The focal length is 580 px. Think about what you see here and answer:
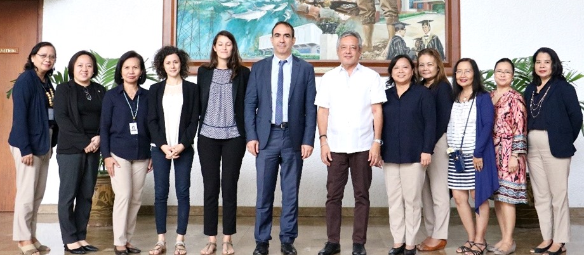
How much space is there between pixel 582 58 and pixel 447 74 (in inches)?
54.3

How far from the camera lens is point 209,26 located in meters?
5.91

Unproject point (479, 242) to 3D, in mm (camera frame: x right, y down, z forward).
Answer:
(1290, 792, 3973)

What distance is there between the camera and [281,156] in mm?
3864

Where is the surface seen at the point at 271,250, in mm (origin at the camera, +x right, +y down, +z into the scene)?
(-143, 854, 4004)

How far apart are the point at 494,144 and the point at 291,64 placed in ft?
4.88

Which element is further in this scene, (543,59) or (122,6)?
(122,6)

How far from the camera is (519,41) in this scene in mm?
5856

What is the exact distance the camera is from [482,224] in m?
3.98

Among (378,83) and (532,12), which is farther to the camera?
(532,12)

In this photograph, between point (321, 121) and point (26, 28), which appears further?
point (26, 28)

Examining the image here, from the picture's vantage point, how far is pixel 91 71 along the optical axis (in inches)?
158

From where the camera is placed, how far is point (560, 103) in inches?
151

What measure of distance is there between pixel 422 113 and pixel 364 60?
2.03m

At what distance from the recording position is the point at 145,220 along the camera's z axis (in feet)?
18.2

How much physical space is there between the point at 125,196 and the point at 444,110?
87.6 inches

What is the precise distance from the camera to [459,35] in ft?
19.1

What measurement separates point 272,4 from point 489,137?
285 centimetres

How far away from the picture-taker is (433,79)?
4089 millimetres

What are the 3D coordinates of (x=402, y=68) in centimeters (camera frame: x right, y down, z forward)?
(74, -39, 387)

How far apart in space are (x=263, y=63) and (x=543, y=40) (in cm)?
339
